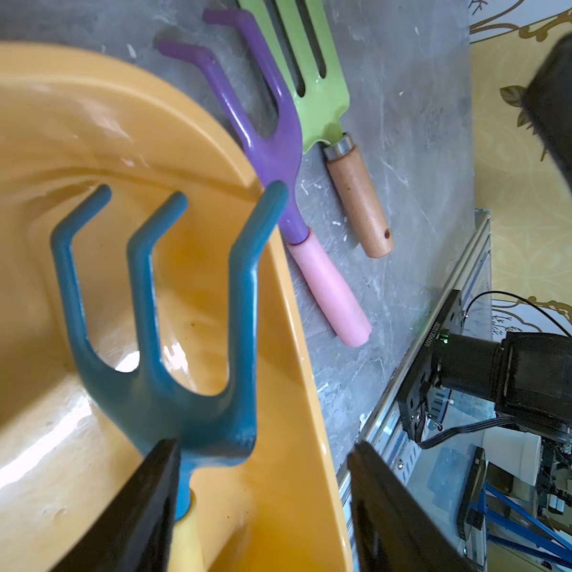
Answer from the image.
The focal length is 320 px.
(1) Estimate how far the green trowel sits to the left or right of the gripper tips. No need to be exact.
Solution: 4 centimeters right
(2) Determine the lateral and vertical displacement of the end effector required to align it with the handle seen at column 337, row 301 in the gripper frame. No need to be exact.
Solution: 5 centimeters right and 2 centimeters down
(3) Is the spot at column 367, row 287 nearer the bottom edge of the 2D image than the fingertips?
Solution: no
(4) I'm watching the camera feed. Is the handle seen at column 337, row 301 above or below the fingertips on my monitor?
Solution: above
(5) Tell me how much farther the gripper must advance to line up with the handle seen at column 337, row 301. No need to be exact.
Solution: 12 centimeters
